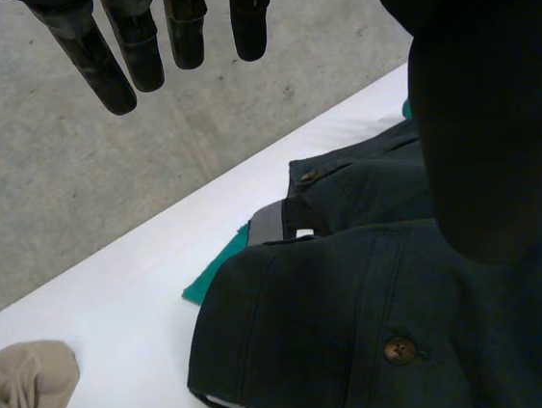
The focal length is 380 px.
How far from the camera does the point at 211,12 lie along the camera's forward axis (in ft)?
2.035

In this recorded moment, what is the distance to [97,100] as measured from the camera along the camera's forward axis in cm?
57.5

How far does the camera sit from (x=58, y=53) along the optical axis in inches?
21.03

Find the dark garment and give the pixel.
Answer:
[355,323]

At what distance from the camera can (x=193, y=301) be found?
0.450 m

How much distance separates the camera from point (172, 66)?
0.613 meters

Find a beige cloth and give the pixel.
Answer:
[19,386]

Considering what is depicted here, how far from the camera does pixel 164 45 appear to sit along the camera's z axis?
60.0cm
